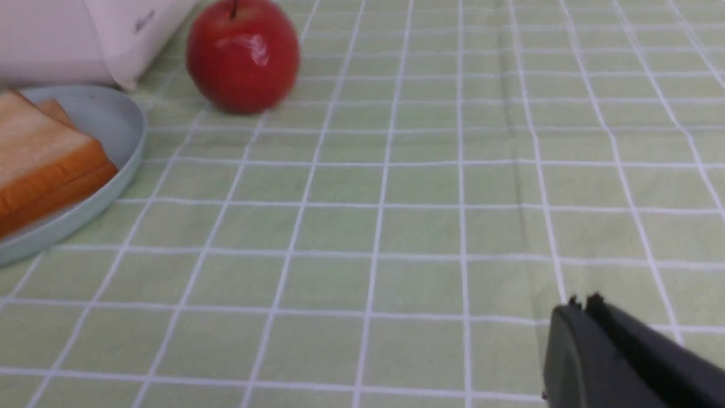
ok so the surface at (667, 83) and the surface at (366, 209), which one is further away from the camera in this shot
surface at (667, 83)

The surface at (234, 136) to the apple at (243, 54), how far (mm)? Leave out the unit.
58

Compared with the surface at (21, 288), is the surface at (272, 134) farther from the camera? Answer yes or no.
yes

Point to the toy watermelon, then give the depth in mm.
toy watermelon not visible

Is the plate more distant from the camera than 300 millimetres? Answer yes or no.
yes

